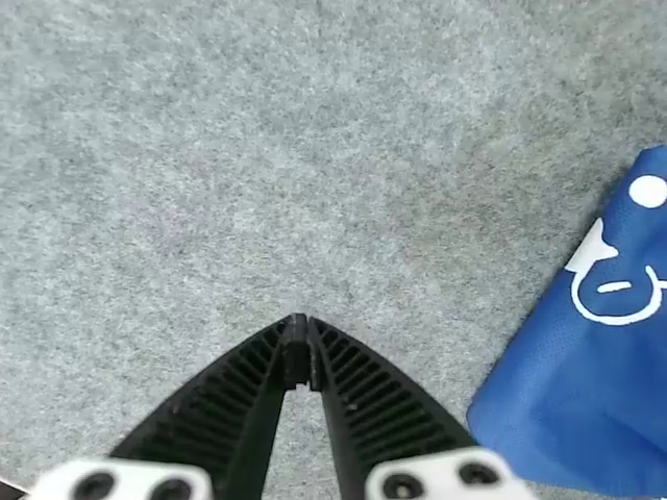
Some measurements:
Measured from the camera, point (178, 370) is 8.4 in away.
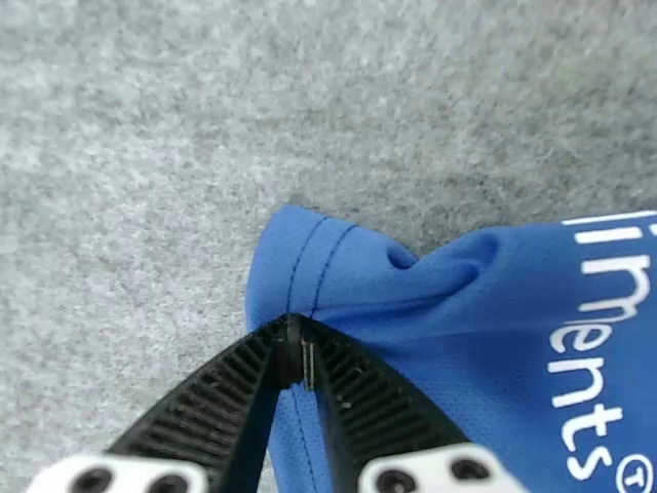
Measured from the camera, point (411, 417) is 3.6 in away.
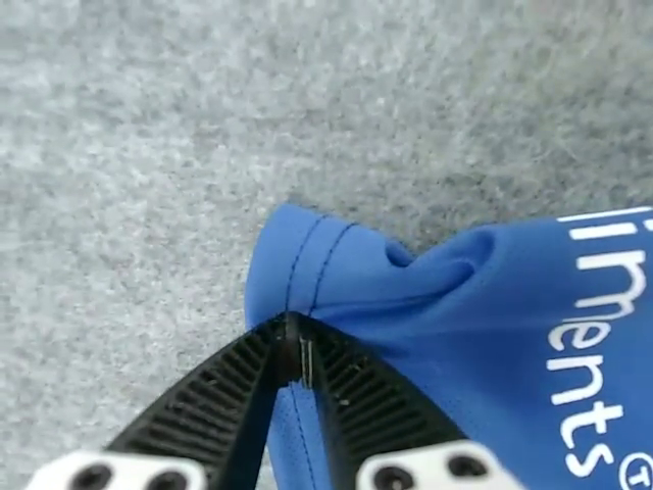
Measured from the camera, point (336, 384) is 3.9 in away.
